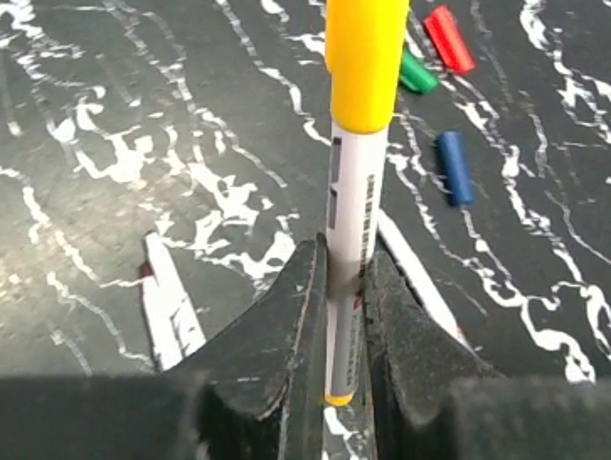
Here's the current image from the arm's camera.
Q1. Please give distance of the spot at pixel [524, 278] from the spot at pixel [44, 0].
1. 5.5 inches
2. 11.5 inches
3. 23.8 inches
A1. 2

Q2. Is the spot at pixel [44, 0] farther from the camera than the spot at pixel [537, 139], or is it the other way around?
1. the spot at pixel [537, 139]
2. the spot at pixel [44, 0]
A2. 1

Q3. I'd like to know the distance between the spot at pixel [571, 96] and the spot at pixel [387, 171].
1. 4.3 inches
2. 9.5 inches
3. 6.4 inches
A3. 3

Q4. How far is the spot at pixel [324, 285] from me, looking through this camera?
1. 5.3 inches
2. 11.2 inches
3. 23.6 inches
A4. 1

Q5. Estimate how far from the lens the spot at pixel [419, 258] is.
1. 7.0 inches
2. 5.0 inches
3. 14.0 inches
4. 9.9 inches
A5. 3

